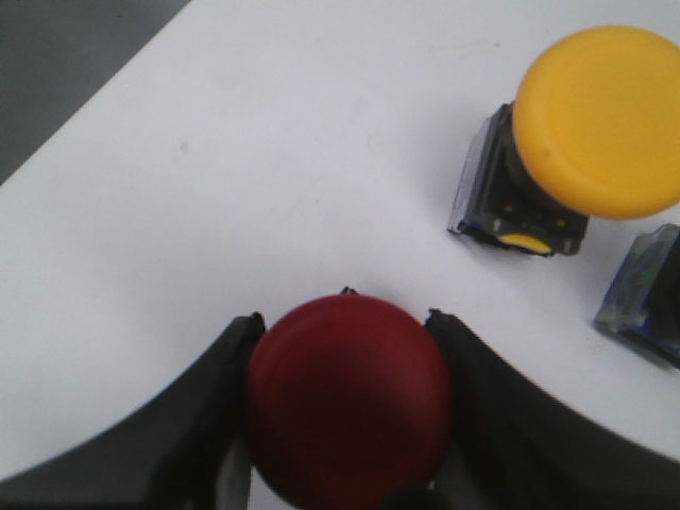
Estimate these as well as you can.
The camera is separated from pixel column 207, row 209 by 0.171 m.
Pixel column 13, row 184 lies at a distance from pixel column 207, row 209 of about 0.064 m.
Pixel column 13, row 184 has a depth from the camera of 0.173 m.
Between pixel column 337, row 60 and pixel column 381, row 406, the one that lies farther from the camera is pixel column 337, row 60.
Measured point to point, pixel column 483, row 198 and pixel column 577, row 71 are 0.042 m apart.
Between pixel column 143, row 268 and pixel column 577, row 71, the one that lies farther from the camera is pixel column 143, row 268.
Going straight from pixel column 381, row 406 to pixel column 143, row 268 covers 0.107 m.
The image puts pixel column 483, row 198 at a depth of 0.135 m.
